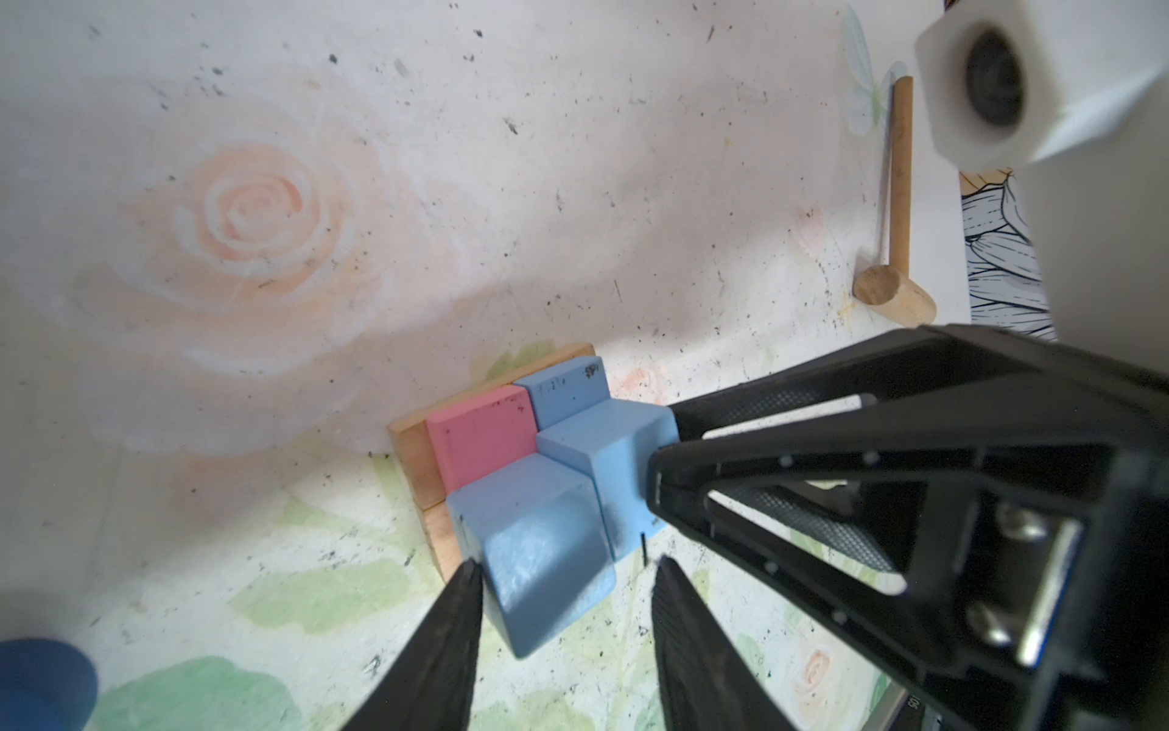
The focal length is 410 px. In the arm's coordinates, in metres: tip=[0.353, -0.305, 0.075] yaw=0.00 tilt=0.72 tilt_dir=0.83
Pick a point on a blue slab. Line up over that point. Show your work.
Blue slab: at (525, 516)
Going straight down, the gripper lands at: (560, 584)
Gap right in the image ~ -0.009 m
Gap up in the image ~ 0.016 m
Image right, in the arm's axes = (cos(yaw), sin(yaw)) = (cos(0.00), sin(0.00)) = (1.000, 0.000)
Image up, in the arm's axes = (-sin(yaw), cos(yaw)) = (0.000, 1.000)
Move = gap right * image right + gap up * image up = -0.009 * (1.000, 0.000) + 0.016 * (0.000, 1.000) = (-0.009, 0.016) m
Target = tip + move = (0.353, -0.305) + (-0.009, 0.016) = (0.344, -0.289) m
Length of the move = sqrt((-0.009)**2 + 0.016**2) = 0.018 m
Lined up already (within 0.02 m)? 0.018 < 0.02, so yes
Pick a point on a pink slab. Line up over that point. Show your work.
Pink slab: at (481, 432)
Going straight down, the gripper lands at: (560, 584)
Gap right in the image ~ -0.010 m
Gap up in the image ~ 0.030 m
Image right, in the arm's axes = (cos(yaw), sin(yaw)) = (cos(0.00), sin(0.00)) = (1.000, 0.000)
Image up, in the arm's axes = (-sin(yaw), cos(yaw)) = (0.000, 1.000)
Move = gap right * image right + gap up * image up = -0.010 * (1.000, 0.000) + 0.030 * (0.000, 1.000) = (-0.010, 0.030) m
Target = tip + move = (0.353, -0.305) + (-0.010, 0.030) = (0.343, -0.275) m
Length of the move = sqrt((-0.010)**2 + 0.030**2) = 0.032 m
Lined up already (within 0.02 m)? 0.032 >= 0.02, so no
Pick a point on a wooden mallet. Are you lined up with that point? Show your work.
Wooden mallet: at (886, 290)
Going straight down, the gripper lands at: (560, 584)
Gap right in the image ~ 0.271 m
Gap up in the image ~ 0.096 m
Image right, in the arm's axes = (cos(yaw), sin(yaw)) = (cos(0.00), sin(0.00)) = (1.000, 0.000)
Image up, in the arm's axes = (-sin(yaw), cos(yaw)) = (0.000, 1.000)
Move = gap right * image right + gap up * image up = 0.271 * (1.000, 0.000) + 0.096 * (0.000, 1.000) = (0.271, 0.096) m
Target = tip + move = (0.353, -0.305) + (0.271, 0.096) = (0.624, -0.209) m
Length of the move = sqrt(0.271**2 + 0.096**2) = 0.288 m
Lined up (within 0.02 m)? 0.288 >= 0.02, so no
